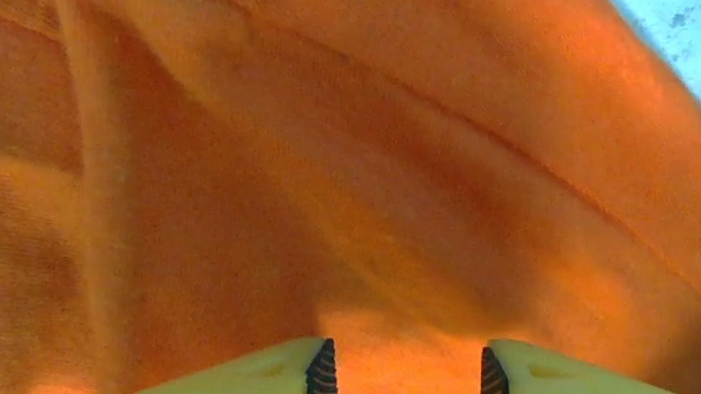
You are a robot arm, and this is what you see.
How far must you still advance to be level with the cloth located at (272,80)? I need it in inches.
~0.7 inches.
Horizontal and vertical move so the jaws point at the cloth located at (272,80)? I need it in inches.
Left 0.9 inches, up 1.7 inches.
